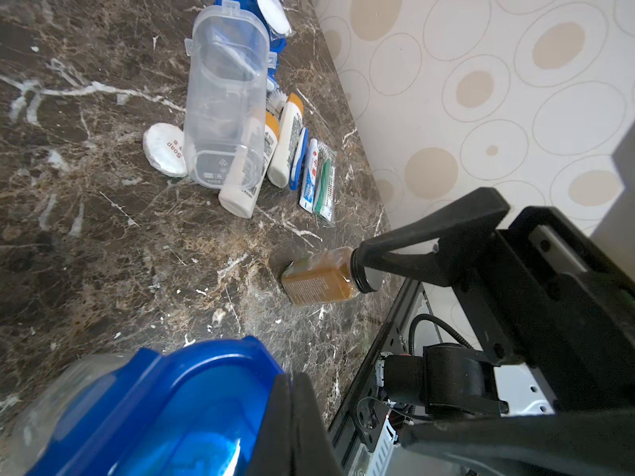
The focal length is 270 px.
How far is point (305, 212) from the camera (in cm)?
37.9
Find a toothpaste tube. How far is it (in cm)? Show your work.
Location: (310, 182)
Endpoints: (305, 209), (316, 140)
Size in the image = sqrt((316 - 305)^2 + (209 - 140)^2) = 70 px
Physical size: about 10.5 cm
Distance = focal length * physical size / size in the image = 270 * 10.5 / 70 = 40.5 cm
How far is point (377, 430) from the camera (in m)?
0.376
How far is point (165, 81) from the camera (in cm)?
25.9
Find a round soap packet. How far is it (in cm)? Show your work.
Location: (164, 136)
Endpoints: (162, 123), (166, 174)
Size in the image = sqrt((166 - 162)^2 + (174 - 123)^2) = 51 px
Physical size: about 4.4 cm
Distance = focal length * physical size / size in the image = 270 * 4.4 / 51 = 23.3 cm
